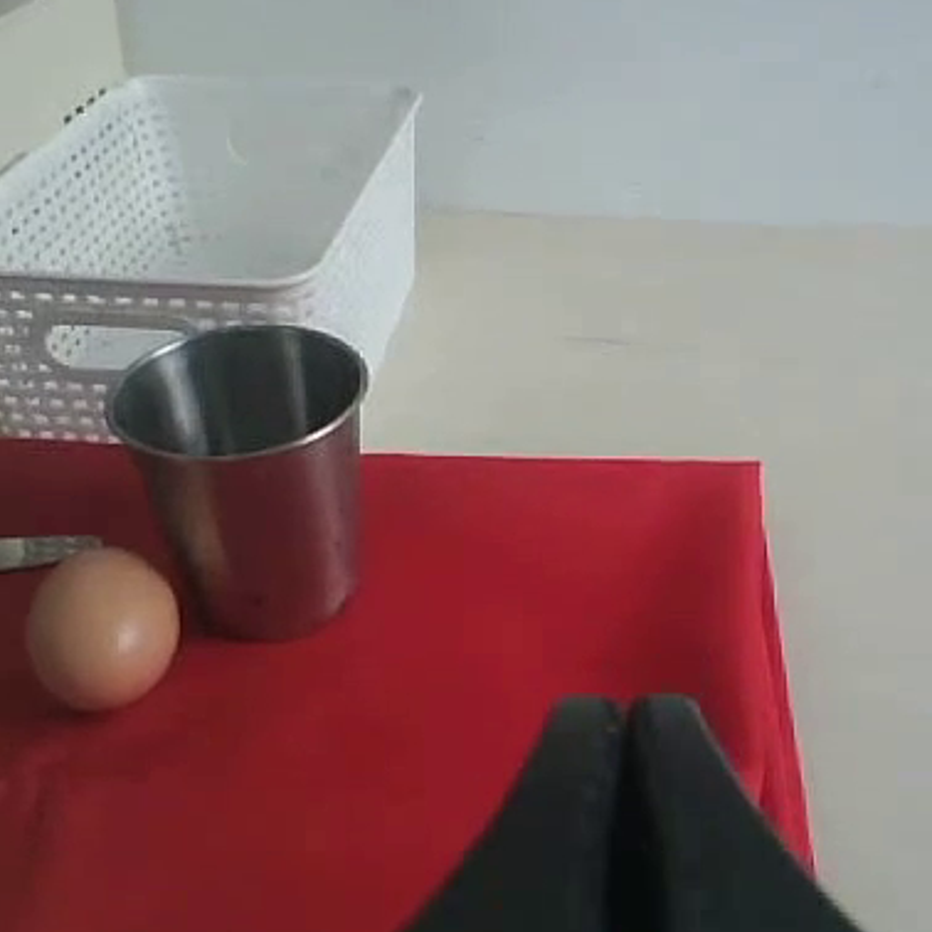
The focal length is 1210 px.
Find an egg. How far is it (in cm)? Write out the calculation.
Position in the image: (104, 612)
Endpoints: (48, 575), (154, 682)
Size in the image = sqrt((154 - 48)**2 + (682 - 575)**2) = 151 px
True size ~ 4.6 cm
Depth = focal length * true size / size in the image = 1210 * 4.6 / 151 = 36.9 cm
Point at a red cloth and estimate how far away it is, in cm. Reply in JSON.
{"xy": [119, 896], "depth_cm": 32.0}
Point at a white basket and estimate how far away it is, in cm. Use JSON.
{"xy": [196, 205], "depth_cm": 62.6}
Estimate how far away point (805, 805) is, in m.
0.35
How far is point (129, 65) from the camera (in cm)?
65.9
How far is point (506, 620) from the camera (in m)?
0.41
